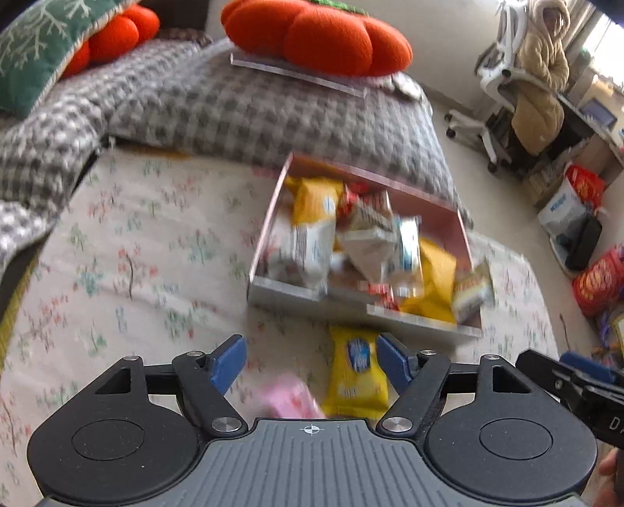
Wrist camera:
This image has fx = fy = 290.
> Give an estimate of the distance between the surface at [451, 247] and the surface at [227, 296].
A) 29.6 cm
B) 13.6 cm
A
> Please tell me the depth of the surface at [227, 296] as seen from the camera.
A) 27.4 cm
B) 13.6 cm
A
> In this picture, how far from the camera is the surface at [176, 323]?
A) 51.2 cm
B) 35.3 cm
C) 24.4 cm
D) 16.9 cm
C
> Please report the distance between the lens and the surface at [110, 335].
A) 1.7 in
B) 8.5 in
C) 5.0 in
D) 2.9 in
B
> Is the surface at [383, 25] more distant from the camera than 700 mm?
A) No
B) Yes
A
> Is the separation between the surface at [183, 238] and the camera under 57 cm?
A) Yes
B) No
A
